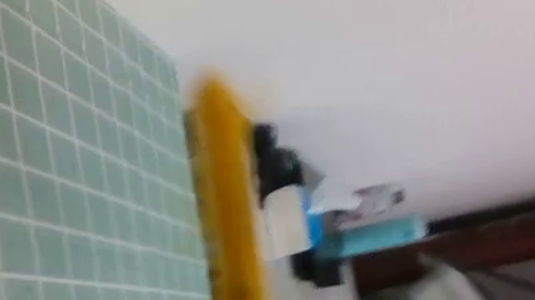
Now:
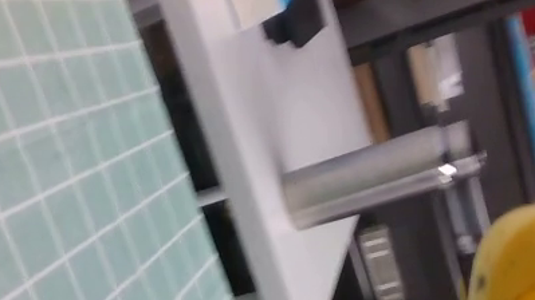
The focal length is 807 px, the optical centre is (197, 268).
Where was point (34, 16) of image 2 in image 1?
[136, 185]
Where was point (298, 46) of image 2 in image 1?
[318, 286]
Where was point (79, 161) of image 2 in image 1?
[147, 283]
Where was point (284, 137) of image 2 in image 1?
out of view
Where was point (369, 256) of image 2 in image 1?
out of view
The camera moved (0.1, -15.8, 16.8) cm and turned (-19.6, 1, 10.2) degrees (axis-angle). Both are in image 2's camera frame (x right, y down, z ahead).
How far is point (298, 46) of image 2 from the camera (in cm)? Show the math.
Match in image 1: (318, 286)
Lens distortion: small
With the camera's turn undone = (318, 286) rotated by (19.6, -1, -10.2) degrees = (286, -20)
Parallax in y = -20 − 46 = -66 px
Pixels from centre = -20 − 268 = -288 px
Depth = (focal length × move down − pixels from centre × move ahead) / parallax = (807 × (-15.8) − (-288) × 16.8) / (-66) = (-12750.6 − (-4838.4)) / (-66) = -7912.2 / (-66) = 119.9 cm
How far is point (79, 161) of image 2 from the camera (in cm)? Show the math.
Match in image 1: (147, 283)
Lens distortion: small
With the camera's turn undone = (147, 283) rotated by (19.6, -1, -10.2) degrees = (108, 10)
Parallax in y = 10 − 161 = -151 px
Pixels from centre = 10 − 268 = -258 px
Depth = (focal length × move down − pixels from centre × move ahead) / parallax = (807 × (-15.8) − (-258) × 16.8) / (-151) = (-12750.6 − (-4334.4)) / (-151) = -8416.2 / (-151) = 55.7 cm
